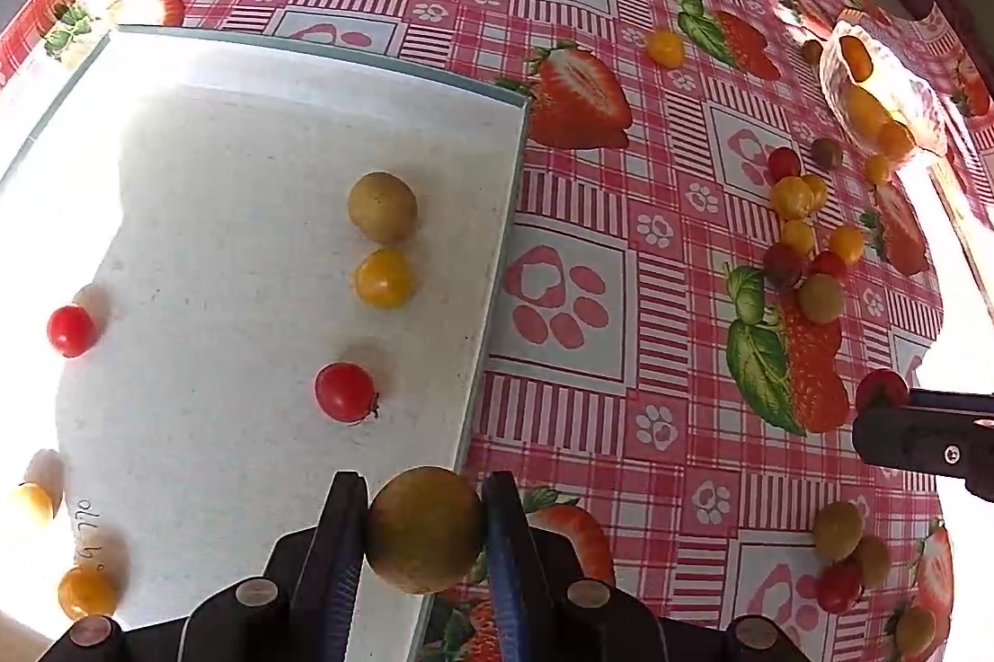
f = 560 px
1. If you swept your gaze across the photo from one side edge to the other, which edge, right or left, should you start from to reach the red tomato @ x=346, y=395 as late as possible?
Right.
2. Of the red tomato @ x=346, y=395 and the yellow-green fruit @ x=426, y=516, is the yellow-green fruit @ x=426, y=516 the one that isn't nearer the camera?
No.
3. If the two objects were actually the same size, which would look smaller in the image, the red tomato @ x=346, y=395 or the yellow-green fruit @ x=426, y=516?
The red tomato.
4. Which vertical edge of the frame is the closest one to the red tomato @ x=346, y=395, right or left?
Left.
